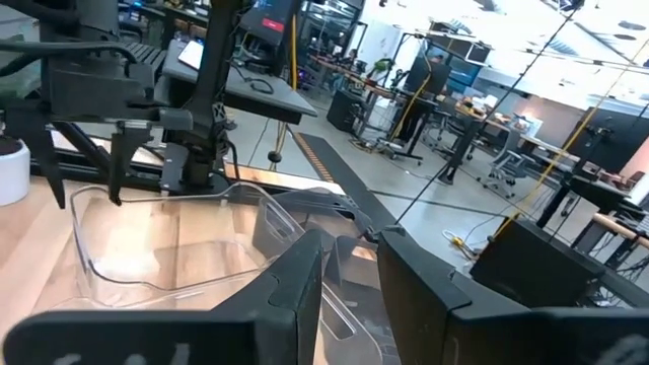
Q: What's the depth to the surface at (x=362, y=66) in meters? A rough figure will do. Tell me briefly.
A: 5.3 metres.
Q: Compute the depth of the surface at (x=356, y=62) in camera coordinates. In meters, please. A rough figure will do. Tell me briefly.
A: The surface at (x=356, y=62) sits about 5.3 metres away.
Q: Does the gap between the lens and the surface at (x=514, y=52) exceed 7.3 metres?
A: no
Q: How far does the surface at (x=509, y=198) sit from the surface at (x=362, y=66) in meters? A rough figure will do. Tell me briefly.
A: Somewhere around 3.1 metres.
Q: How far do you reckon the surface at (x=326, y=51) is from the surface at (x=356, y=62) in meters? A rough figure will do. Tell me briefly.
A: Roughly 0.5 metres.
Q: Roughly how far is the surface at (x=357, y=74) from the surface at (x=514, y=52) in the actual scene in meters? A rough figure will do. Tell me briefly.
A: It's about 2.3 metres.
